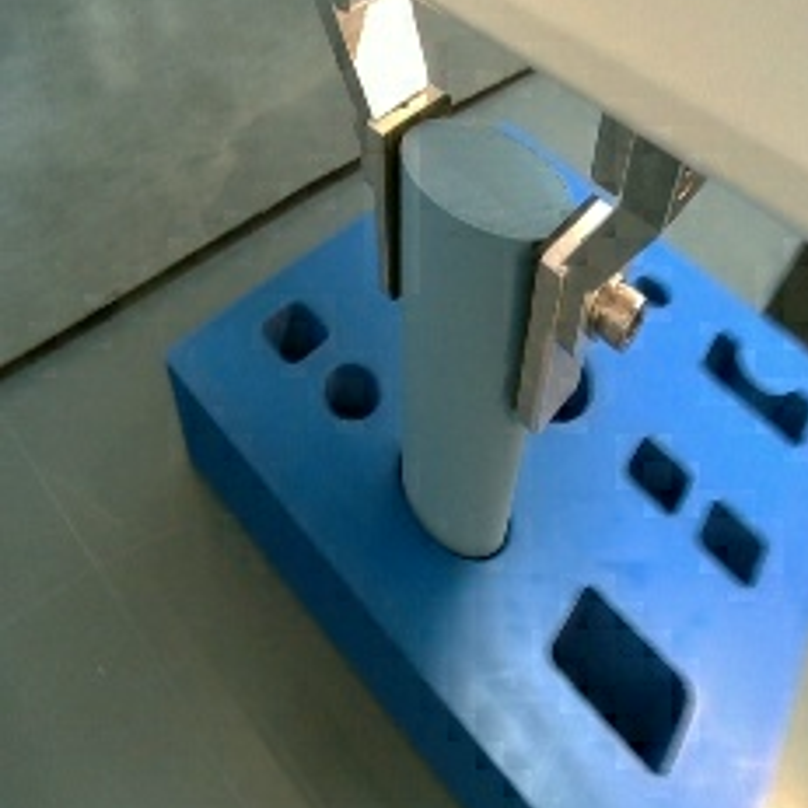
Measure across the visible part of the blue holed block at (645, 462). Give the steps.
Real size: about 24.5 cm
Endpoints: (368, 680), (797, 343)
Size in pixels = sqrt((797 - 368)^2 + (680 - 343)^2) = 546 px
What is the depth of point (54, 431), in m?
0.242
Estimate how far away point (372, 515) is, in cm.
19.1
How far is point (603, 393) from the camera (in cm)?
23.9
